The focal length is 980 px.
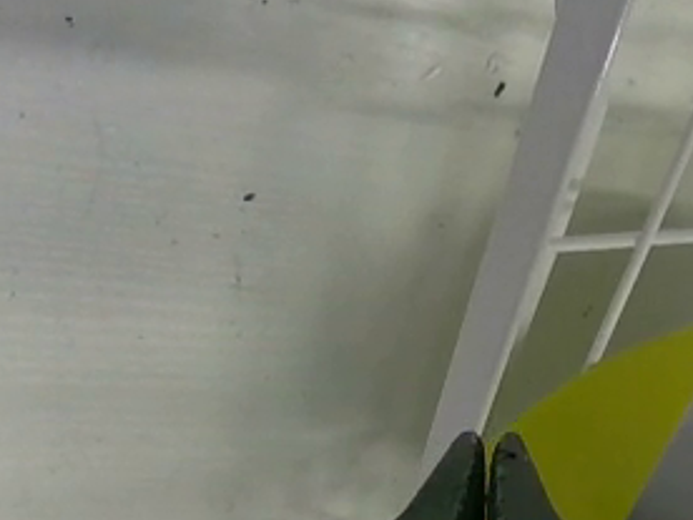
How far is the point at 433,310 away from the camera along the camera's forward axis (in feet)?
0.74

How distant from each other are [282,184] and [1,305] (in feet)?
0.18

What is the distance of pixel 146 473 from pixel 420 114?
10.9cm

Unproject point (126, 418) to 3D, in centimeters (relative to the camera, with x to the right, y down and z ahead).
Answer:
(-4.7, 3.5, 22.4)

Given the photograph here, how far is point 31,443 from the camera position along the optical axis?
0.727 ft

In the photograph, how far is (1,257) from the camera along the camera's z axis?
0.19 metres

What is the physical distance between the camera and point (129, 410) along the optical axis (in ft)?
0.73

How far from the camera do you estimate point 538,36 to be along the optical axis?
18.4cm

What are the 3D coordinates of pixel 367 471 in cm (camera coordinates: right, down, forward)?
(0.6, 5.6, 26.1)

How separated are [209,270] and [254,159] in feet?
0.09

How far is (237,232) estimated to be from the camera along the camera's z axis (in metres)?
0.20

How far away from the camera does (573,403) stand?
180 mm

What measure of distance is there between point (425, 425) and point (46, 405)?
0.301 feet

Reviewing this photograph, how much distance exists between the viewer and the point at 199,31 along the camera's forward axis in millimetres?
169

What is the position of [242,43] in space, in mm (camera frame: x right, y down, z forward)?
(-17, -36, 172)

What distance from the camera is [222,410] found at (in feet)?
0.76

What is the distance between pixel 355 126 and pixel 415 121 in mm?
12

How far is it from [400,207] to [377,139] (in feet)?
0.06
